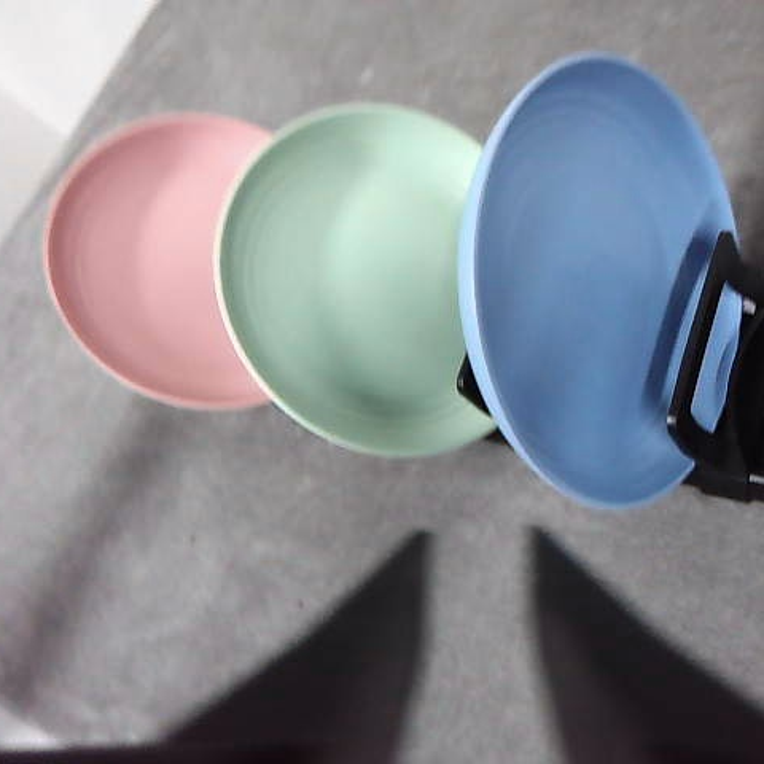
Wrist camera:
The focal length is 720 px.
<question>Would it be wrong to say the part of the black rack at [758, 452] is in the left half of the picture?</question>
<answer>Yes</answer>
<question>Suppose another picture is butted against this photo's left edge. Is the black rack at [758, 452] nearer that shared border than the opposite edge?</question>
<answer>No</answer>
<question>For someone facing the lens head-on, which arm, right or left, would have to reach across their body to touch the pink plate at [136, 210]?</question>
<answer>Left</answer>
